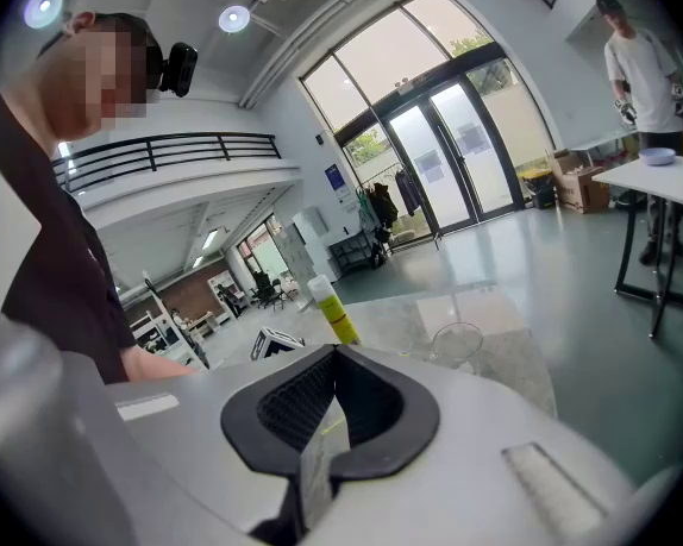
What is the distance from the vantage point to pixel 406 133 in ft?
8.02

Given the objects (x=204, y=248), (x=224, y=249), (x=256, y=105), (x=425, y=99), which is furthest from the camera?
(x=224, y=249)

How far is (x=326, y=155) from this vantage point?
9.729ft

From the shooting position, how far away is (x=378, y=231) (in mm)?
3136

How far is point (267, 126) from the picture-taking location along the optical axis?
3.12 metres

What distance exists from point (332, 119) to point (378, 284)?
3.24 metres

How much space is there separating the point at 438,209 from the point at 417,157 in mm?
983

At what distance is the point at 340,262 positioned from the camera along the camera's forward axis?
3807mm

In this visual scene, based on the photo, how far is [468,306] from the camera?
42.4 centimetres

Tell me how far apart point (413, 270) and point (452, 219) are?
1.36 m

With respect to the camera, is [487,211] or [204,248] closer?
[487,211]

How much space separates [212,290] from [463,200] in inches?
286.36

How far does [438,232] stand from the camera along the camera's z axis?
2.77 meters

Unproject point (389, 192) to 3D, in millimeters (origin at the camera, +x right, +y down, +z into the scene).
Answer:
(886, -1460, 3013)

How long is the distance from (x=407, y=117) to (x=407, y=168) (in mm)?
897

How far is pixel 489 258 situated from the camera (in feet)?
5.42

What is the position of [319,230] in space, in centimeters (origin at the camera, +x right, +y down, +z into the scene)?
(-44.8, -87.2, 356.3)

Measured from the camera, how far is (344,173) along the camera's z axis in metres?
2.99

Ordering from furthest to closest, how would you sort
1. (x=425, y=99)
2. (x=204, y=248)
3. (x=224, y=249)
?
(x=224, y=249), (x=204, y=248), (x=425, y=99)

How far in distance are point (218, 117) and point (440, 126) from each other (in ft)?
13.45

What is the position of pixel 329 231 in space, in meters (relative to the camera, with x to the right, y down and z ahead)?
(-0.265, -0.889, 3.748)

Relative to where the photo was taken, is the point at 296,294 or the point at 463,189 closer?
the point at 463,189

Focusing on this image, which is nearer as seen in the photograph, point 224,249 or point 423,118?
point 423,118
